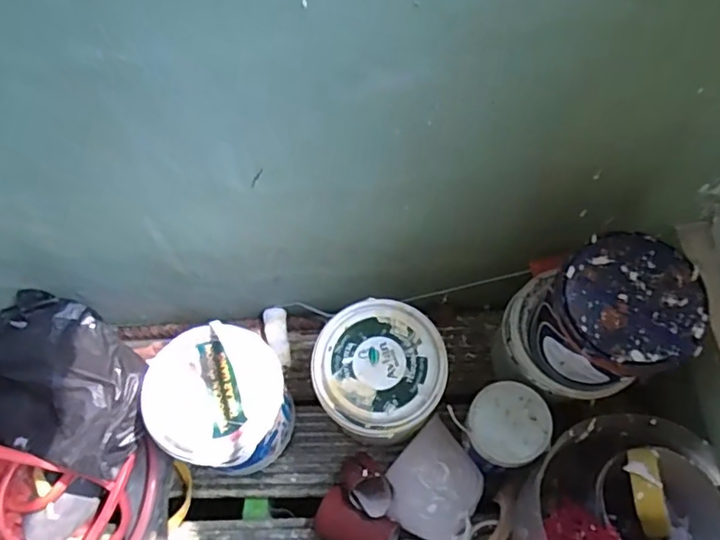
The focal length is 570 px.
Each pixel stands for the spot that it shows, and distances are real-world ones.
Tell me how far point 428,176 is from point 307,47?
237mm

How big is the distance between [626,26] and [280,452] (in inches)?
29.02

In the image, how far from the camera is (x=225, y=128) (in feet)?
2.011

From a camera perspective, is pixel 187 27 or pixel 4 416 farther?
pixel 4 416

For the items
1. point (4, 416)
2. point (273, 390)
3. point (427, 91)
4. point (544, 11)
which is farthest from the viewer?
point (4, 416)

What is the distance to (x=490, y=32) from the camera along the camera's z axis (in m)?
0.508

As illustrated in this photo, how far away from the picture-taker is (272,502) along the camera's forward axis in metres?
0.936

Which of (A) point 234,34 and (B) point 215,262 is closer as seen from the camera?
(A) point 234,34

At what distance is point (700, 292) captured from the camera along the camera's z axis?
60.5cm

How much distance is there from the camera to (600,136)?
0.634 metres

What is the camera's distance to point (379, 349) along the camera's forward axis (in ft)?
2.550

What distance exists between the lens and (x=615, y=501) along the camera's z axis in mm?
783

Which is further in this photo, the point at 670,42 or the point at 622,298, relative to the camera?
the point at 622,298

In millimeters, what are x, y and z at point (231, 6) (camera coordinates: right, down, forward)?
(-110, -226, 493)

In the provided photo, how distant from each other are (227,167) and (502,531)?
0.615 metres

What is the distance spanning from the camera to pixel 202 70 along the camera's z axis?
0.552 m

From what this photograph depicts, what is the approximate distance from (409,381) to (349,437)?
0.224 meters

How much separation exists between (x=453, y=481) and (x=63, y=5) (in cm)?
70.1

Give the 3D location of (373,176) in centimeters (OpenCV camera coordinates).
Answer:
(1.7, -11.3, 69.6)

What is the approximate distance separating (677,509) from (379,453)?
0.427 meters

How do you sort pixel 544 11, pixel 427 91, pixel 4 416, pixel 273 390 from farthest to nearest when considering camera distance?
pixel 4 416, pixel 273 390, pixel 427 91, pixel 544 11

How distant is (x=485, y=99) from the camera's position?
1.911 ft

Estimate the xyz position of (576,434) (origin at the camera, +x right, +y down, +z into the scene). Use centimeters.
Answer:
(27.5, 21.0, 73.1)
